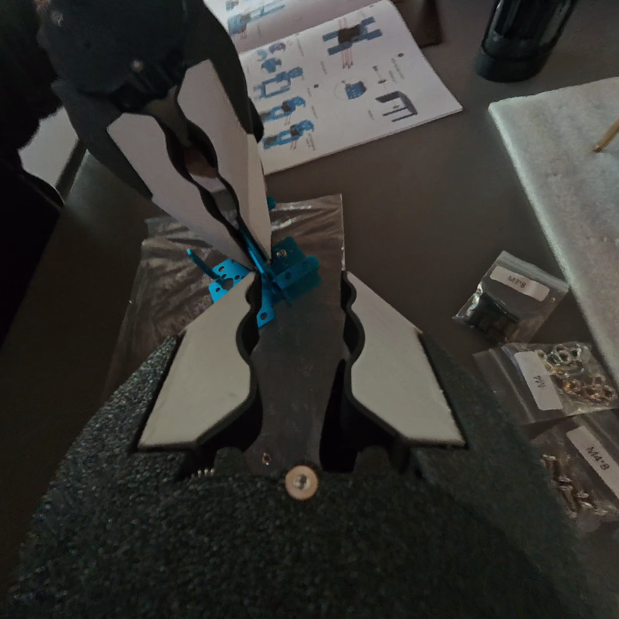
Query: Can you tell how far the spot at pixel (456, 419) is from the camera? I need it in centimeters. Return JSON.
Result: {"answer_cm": 6.8}
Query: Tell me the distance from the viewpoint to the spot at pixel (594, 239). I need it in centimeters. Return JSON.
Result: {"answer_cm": 17.6}
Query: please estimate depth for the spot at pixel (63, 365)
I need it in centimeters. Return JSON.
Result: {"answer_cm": 21.8}
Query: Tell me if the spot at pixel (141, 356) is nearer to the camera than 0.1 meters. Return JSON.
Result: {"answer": false}
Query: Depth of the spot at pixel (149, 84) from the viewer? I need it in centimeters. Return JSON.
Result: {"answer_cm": 14.1}
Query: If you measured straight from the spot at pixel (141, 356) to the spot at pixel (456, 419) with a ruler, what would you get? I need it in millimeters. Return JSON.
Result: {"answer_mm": 214}
